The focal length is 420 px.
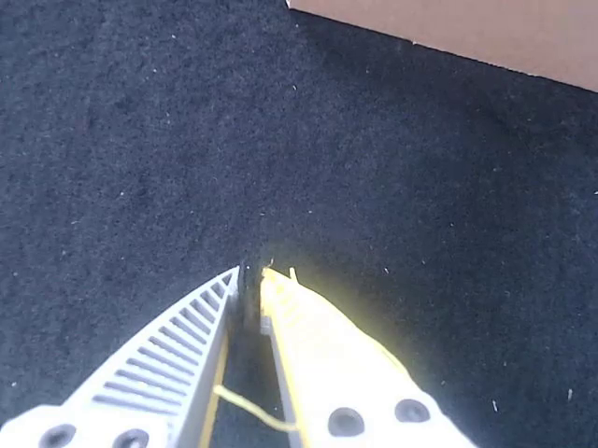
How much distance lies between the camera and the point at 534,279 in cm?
15.2

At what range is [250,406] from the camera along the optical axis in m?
0.13

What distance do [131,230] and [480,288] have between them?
0.403 feet

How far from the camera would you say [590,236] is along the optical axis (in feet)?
0.52

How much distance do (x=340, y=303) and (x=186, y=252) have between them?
5.5 centimetres

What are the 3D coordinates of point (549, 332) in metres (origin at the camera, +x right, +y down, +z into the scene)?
(0.092, 0.040, 0.149)

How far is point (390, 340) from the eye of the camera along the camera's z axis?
0.14 m

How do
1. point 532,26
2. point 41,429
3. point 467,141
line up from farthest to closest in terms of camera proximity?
point 467,141 → point 532,26 → point 41,429

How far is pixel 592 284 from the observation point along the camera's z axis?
0.15 metres

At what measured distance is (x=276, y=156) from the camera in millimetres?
155

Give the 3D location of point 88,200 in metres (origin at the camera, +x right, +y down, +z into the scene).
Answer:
(-0.068, -0.006, 0.145)

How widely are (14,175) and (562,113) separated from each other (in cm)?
20.0

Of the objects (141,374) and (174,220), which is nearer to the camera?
(141,374)

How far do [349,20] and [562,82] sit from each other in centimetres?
8.5

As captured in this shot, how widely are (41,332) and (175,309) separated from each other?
0.06m

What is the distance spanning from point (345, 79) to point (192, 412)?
0.413 ft

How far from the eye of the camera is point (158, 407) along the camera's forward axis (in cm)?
7.7

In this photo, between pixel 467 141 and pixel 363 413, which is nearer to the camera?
pixel 363 413

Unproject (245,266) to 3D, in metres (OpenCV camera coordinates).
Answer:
(-0.015, 0.016, 0.145)

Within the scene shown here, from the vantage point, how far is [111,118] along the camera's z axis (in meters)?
0.15

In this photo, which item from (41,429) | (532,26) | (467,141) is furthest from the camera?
(467,141)

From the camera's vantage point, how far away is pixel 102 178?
0.15 m

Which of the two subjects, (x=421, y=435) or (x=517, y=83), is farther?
(x=517, y=83)
